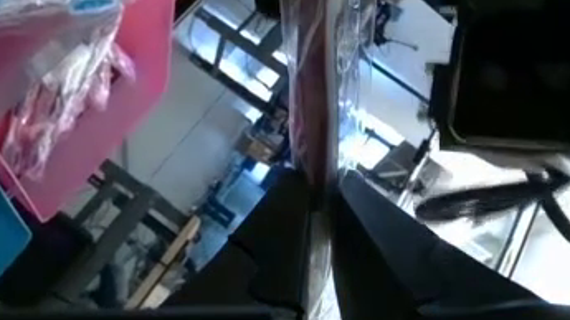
<question>What depth would a depth sensor at the camera report for pixel x=142, y=294?
Options: 1.5 metres | 5.5 metres | 2.9 metres</question>
<answer>2.9 metres</answer>
<question>From where the camera stands, is pixel x=175, y=145 or pixel x=111, y=177 closer?
Options: pixel x=111, y=177 | pixel x=175, y=145</question>
<answer>pixel x=111, y=177</answer>
<question>Distance of pixel x=116, y=259 from the lens?
Options: 3.0 metres | 1.5 metres</question>
<answer>3.0 metres</answer>
<question>Check which of pixel x=321, y=81 and pixel x=90, y=50 is farther from the camera.
Options: pixel x=90, y=50 | pixel x=321, y=81</question>
<answer>pixel x=90, y=50</answer>
